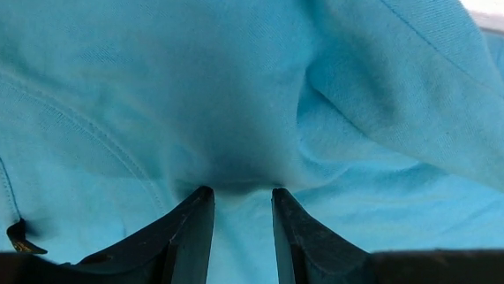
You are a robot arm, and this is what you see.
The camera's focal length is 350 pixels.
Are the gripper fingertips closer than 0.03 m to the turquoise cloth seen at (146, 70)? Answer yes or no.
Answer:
No.
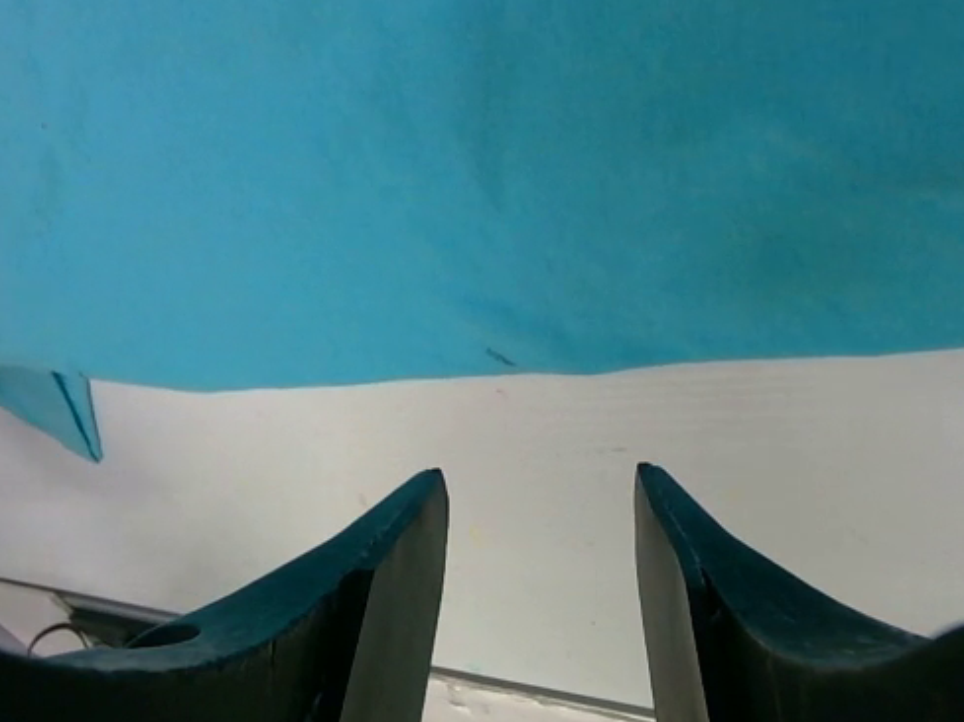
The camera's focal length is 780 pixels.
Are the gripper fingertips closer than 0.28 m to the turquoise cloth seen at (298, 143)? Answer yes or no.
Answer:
Yes.
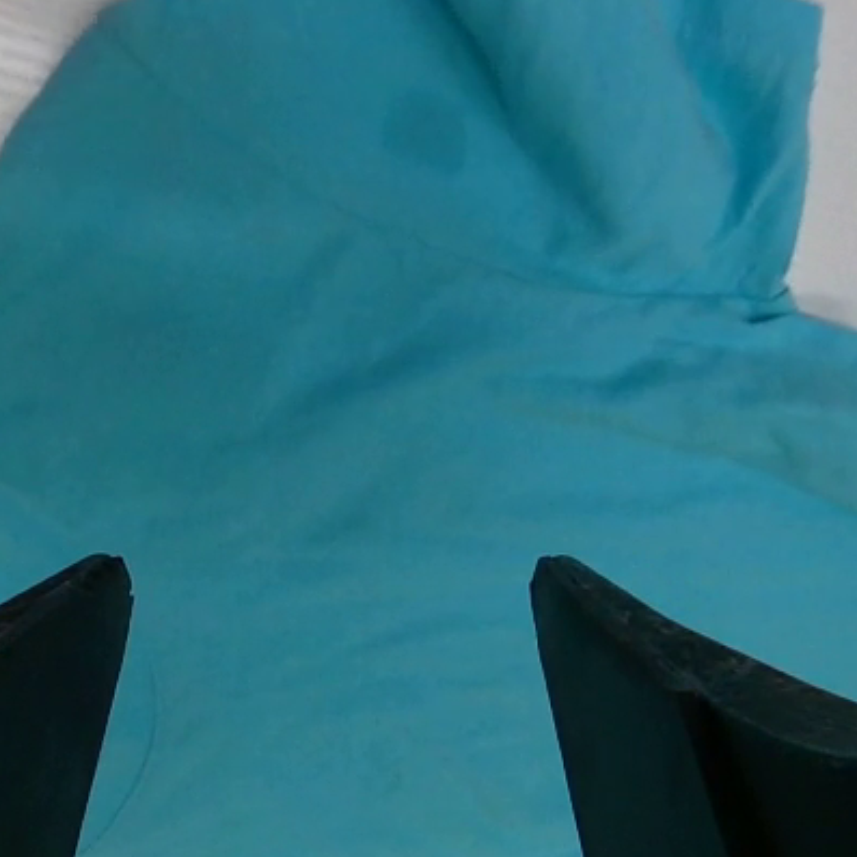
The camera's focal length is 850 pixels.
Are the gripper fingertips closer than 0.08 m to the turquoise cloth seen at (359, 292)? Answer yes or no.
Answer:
No.
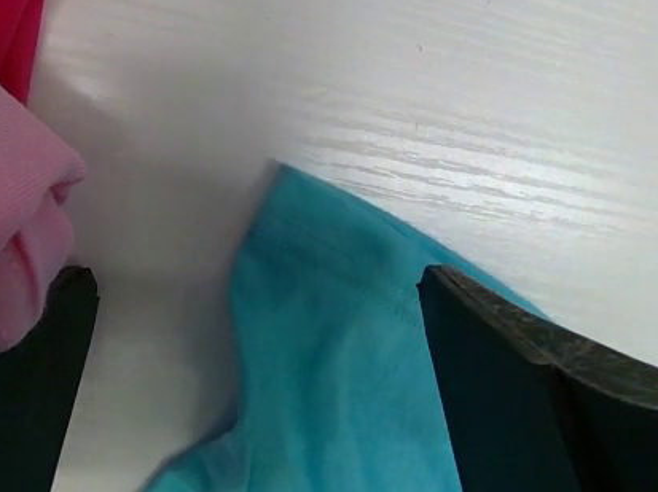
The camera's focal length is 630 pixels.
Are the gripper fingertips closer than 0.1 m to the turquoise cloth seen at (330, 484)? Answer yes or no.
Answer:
Yes.
